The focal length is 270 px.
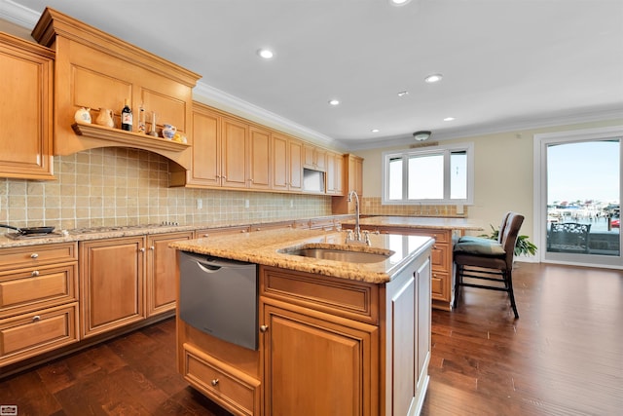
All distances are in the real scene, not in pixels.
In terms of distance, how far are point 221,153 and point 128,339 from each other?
2046 millimetres

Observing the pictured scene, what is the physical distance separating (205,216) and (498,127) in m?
5.13

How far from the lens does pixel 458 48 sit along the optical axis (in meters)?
2.42

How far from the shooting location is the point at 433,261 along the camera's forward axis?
9.29 ft

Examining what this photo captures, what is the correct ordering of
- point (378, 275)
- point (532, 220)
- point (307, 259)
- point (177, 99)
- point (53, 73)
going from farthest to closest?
point (532, 220), point (177, 99), point (53, 73), point (307, 259), point (378, 275)

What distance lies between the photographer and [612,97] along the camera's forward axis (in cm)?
358

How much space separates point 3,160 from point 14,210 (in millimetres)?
446

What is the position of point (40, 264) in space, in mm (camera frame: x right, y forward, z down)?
(-1763, 1773, 367)

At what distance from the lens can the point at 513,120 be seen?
454cm

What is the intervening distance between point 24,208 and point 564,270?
6.47 meters

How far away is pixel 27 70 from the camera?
6.07 feet

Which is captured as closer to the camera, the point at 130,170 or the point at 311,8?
the point at 311,8

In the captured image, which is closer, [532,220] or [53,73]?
[53,73]

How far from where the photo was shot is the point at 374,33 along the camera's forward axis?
223 centimetres

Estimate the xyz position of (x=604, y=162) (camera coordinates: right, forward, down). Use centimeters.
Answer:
(466, 433, -73)

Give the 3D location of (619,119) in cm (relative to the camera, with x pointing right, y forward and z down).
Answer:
(468, 414, -135)

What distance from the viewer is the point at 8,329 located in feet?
5.47

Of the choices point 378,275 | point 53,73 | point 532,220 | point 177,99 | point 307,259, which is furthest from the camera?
point 532,220

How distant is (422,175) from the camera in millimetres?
5688

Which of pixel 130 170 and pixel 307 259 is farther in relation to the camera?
pixel 130 170

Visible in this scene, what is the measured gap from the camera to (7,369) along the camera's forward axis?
1749 mm

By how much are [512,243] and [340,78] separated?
7.91 feet

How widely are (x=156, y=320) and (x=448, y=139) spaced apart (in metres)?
5.56
